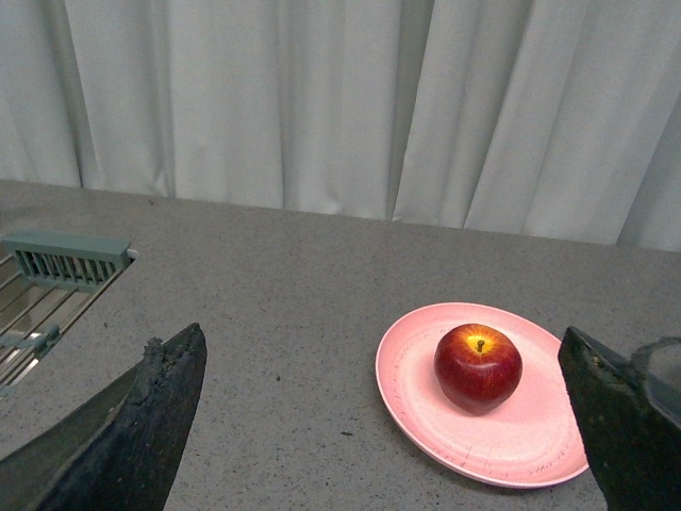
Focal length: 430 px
How far do I shift left or right to line up with the apple? Round it. Tell me briefly.
=> 12 centimetres right, roughly.
Is the plate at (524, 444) on the gripper's right or left side? Tell me briefly.
=> My answer: right.
Where does the apple lie vertically with respect to the gripper's line of approach, according to the wrist camera? Round it. Tell me briefly.
=> Around 21 centimetres down, I think.
